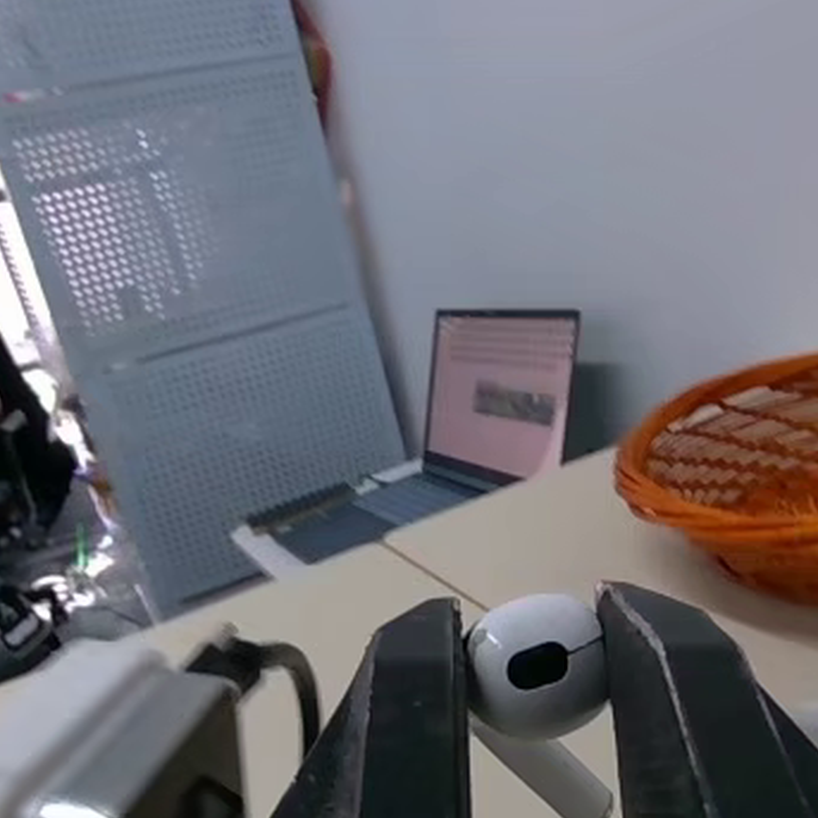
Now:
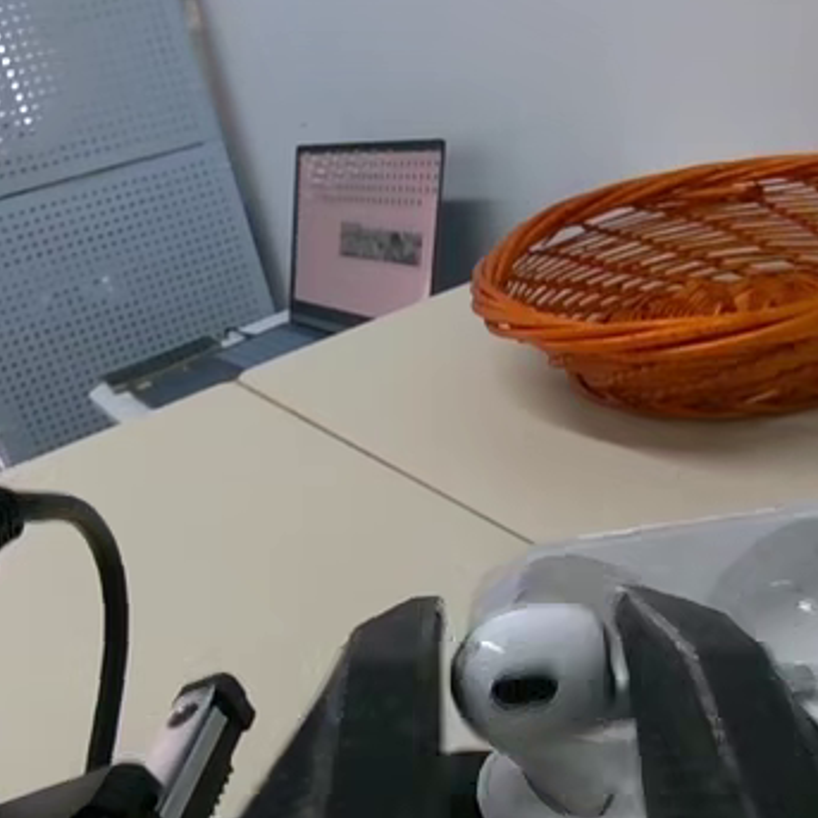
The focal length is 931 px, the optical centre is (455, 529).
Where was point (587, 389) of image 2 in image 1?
[730, 572]
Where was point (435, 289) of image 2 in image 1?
[569, 452]
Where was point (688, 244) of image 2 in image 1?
out of view
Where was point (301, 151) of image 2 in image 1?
[440, 315]
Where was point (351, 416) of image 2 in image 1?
[495, 585]
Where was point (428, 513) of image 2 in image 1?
hidden
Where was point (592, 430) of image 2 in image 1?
[735, 613]
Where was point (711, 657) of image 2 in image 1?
on the gripper
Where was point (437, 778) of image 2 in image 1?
on the gripper
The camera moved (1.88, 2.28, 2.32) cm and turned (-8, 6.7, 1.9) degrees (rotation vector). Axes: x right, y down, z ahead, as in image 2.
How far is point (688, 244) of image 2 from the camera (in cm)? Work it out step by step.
Match in image 1: out of view, so can't triangulate
Estimated depth ≈ 62.3 cm
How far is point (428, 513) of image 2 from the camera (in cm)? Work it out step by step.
Match in image 1: hidden, so can't triangulate
Estimated depth ≈ 45.2 cm
